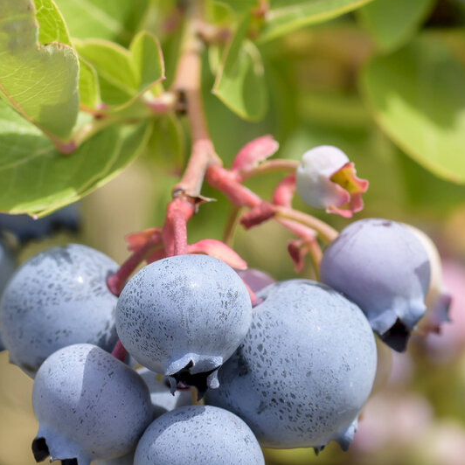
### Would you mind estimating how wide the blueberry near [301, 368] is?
0.014 m

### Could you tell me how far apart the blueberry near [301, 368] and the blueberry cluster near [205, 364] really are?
0.008 m

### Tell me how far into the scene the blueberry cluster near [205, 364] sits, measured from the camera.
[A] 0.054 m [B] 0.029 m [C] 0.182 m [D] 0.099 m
[D]

